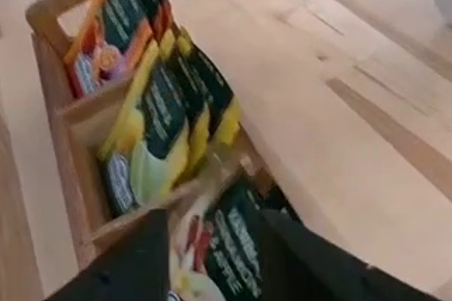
Report fingertip-to-lighter packet located at column 214, row 273 range. Roughly is fine.

Around 4cm.

